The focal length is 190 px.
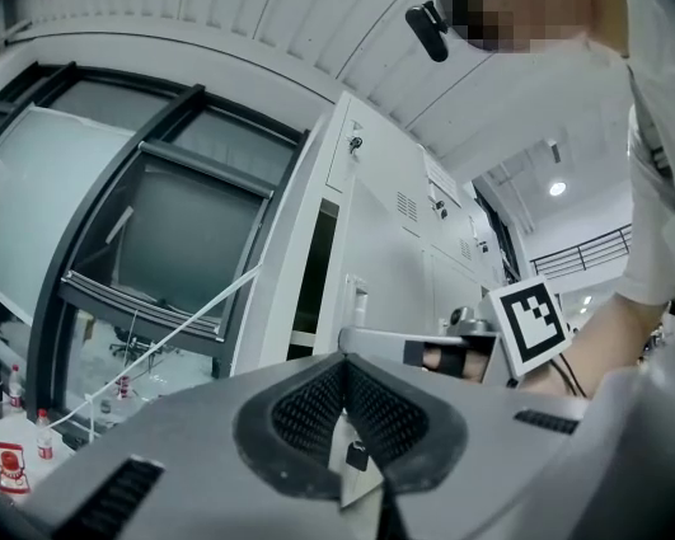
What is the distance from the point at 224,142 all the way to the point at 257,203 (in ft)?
2.04

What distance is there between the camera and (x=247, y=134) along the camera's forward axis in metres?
1.20

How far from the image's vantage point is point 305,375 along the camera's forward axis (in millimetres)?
82

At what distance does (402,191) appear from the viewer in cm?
43.6

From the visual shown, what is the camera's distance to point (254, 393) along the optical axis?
2.53 inches

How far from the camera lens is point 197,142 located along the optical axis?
100.2cm

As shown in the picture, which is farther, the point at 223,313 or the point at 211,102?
the point at 211,102

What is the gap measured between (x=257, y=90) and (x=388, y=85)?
3.218 feet

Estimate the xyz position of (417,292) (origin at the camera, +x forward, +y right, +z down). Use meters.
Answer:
(0.342, 0.150, 0.044)

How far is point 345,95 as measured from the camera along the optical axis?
0.46m

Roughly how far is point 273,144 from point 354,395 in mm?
1666

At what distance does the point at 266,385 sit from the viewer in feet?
0.23

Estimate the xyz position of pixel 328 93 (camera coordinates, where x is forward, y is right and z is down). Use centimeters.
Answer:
(107.5, -7.2, -127.3)

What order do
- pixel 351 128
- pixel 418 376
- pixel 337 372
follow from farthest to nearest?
pixel 351 128 → pixel 337 372 → pixel 418 376

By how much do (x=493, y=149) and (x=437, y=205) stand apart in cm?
138.2

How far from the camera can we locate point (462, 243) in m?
0.54

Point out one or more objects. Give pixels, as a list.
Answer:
- locker bank [378, 257]

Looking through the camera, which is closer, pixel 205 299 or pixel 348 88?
pixel 205 299
